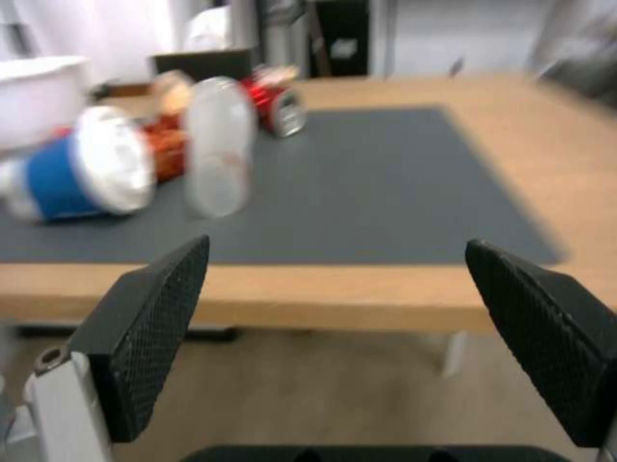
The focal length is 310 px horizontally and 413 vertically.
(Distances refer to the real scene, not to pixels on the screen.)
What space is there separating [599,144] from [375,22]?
2.53 meters

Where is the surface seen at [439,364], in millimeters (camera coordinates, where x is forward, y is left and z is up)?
(1073, -451, -346)

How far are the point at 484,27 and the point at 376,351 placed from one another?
2465mm

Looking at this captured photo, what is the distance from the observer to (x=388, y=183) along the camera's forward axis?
1.140 feet

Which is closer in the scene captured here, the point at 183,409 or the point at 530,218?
the point at 530,218

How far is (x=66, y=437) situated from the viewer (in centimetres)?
5.5

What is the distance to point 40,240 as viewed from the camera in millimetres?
312

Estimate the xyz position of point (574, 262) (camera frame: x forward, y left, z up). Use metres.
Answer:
(0.228, -0.197, -0.017)

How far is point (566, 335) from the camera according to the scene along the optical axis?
75mm

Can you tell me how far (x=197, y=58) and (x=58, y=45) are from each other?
43.3 cm

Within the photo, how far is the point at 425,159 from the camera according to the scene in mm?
386

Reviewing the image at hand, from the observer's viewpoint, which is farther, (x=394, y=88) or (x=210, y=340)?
(x=210, y=340)

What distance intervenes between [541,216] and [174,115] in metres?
0.46

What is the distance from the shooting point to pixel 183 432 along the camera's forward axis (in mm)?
943

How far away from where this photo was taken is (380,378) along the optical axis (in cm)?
104.7

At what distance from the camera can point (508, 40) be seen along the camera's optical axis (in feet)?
8.48

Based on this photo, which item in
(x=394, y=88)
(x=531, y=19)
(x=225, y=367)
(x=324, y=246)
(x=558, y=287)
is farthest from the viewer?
(x=531, y=19)

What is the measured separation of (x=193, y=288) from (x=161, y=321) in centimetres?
2.0

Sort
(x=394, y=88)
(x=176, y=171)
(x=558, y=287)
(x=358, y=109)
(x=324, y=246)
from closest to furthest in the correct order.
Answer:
(x=558, y=287)
(x=324, y=246)
(x=176, y=171)
(x=358, y=109)
(x=394, y=88)

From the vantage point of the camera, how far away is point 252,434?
931 millimetres

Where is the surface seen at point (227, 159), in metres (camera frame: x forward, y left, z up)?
(0.306, 0.079, 0.053)

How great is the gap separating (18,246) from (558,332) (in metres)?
0.42

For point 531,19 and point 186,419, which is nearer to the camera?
point 186,419
